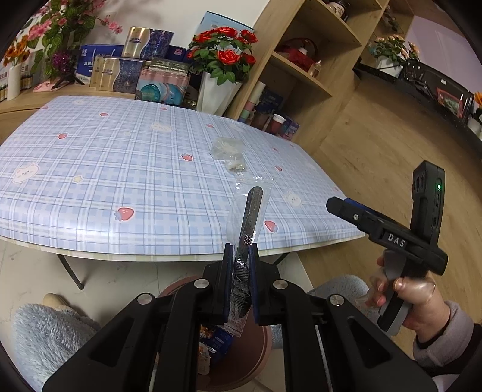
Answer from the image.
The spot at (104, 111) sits 0.397 m from the camera.
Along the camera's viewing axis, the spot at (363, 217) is 0.155 m out.
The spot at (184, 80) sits 0.567 m from the camera.
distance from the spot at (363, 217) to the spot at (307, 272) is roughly 0.949 m
